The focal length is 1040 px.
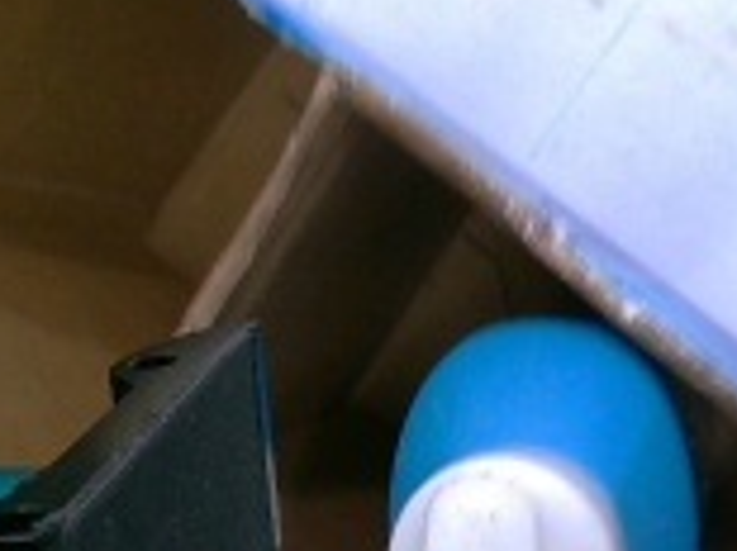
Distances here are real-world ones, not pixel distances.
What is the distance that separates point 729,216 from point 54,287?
0.20 m

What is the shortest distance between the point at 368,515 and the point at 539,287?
3.63 inches

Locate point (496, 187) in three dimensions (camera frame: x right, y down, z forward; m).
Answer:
(0.021, -0.014, 0.168)

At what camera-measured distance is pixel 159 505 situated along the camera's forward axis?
8.5cm

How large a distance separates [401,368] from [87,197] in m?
0.11

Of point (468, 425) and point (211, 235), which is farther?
point (211, 235)

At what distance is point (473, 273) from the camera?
1.102 feet

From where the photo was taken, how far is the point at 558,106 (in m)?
0.33

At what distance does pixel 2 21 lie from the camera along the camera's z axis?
0.852 feet

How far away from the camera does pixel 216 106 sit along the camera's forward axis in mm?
359

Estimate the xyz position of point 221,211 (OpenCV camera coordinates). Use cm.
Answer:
(-4.7, -2.1, 36.8)

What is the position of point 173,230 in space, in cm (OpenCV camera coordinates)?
(-6.4, -1.4, 37.2)

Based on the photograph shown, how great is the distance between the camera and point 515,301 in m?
0.33

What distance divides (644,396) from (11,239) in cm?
19.7

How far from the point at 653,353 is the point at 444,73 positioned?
0.646 ft

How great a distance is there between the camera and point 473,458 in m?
0.14

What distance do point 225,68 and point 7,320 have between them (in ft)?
0.41

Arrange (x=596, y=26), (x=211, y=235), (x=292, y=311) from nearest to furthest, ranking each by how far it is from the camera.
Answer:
(x=292, y=311) → (x=596, y=26) → (x=211, y=235)

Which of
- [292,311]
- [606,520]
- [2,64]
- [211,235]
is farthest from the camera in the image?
[211,235]

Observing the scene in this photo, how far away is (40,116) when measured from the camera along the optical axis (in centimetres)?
29.2

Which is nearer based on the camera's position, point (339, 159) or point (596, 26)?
point (339, 159)

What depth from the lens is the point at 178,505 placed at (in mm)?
89
